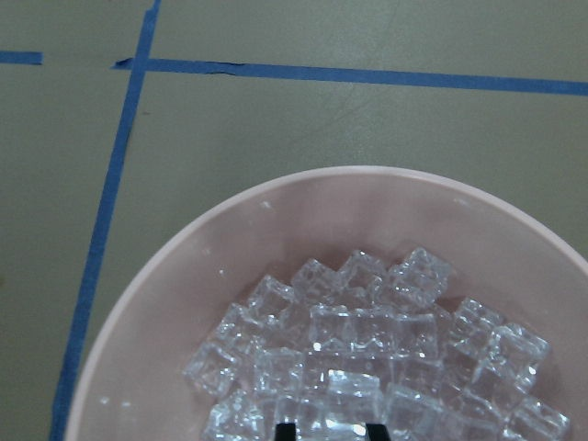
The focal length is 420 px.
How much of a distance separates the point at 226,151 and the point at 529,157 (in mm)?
191

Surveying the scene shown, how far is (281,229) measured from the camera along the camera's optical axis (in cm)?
18.9

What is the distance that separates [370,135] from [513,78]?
0.340ft

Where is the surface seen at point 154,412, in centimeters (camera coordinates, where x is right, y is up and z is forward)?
(-6.1, -8.3, 18.3)

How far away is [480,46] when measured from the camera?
11.35 inches

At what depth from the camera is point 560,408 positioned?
0.178 metres

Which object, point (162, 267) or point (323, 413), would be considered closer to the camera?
point (162, 267)

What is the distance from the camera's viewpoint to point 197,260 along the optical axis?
171 millimetres

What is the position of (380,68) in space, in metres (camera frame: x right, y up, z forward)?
(0.058, 0.102, 0.287)

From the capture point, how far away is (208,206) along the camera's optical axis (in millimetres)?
266

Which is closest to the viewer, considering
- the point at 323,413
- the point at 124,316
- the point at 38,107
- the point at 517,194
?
the point at 124,316

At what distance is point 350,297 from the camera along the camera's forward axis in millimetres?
212

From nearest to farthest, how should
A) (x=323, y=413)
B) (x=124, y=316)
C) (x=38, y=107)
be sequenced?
(x=124, y=316), (x=323, y=413), (x=38, y=107)

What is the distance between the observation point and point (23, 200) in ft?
0.892

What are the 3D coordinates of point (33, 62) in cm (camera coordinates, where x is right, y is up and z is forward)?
(-18.6, 11.2, 30.1)

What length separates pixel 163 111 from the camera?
0.934 ft

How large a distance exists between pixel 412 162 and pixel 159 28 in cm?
20.1

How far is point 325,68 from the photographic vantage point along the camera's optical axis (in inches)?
11.36

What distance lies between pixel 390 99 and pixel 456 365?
0.555 feet

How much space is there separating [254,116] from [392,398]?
0.188 meters

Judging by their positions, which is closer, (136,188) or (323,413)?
(323,413)

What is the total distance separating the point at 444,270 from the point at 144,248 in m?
0.173

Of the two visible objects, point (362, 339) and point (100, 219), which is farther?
point (100, 219)
